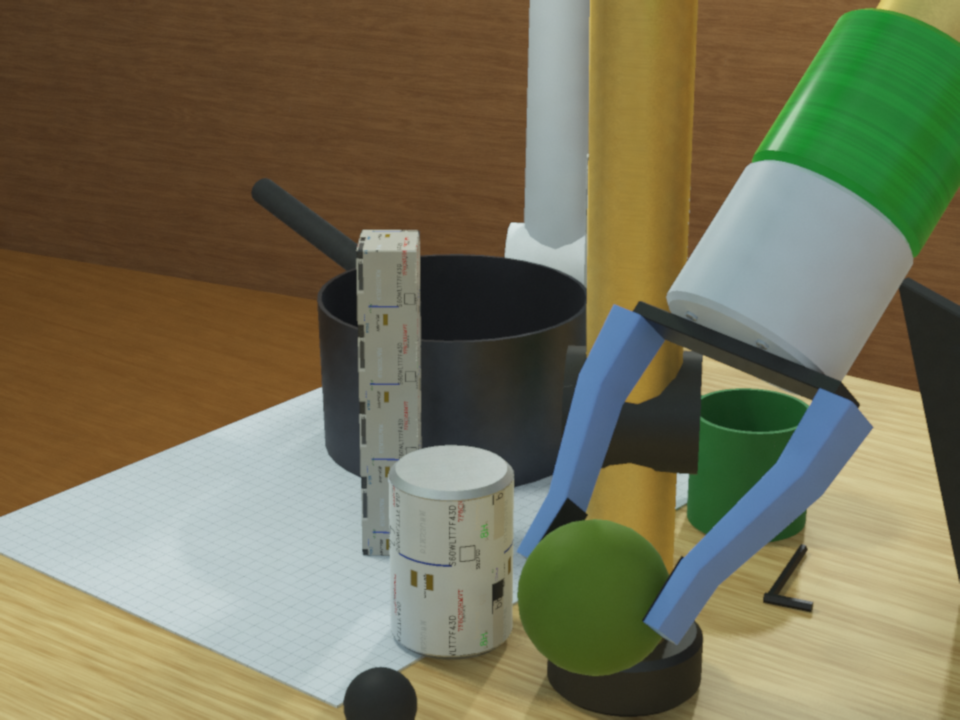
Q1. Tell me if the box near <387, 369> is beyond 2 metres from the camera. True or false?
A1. False.

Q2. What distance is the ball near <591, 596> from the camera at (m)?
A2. 0.68 metres.

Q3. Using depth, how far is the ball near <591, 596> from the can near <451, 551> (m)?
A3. 0.45 metres.

